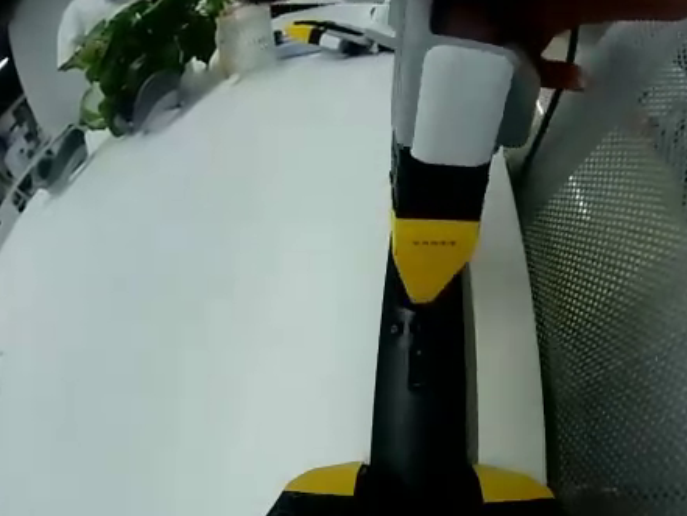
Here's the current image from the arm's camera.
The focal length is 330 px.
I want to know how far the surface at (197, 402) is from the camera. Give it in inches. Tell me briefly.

The camera is separated from the surface at (197, 402) by 6.0 in.

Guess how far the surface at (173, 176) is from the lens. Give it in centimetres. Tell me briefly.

Looking through the camera, the surface at (173, 176) is about 31.0 cm away.

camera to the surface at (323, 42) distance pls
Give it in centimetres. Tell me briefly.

The depth of the surface at (323, 42) is 41.5 cm.

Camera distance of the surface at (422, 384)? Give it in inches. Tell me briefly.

Looking through the camera, the surface at (422, 384) is about 4.9 in away.

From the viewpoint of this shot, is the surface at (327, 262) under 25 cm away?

Yep

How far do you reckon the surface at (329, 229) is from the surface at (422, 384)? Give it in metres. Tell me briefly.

The straight-line distance between the surface at (329, 229) and the surface at (422, 384) is 0.114 m.

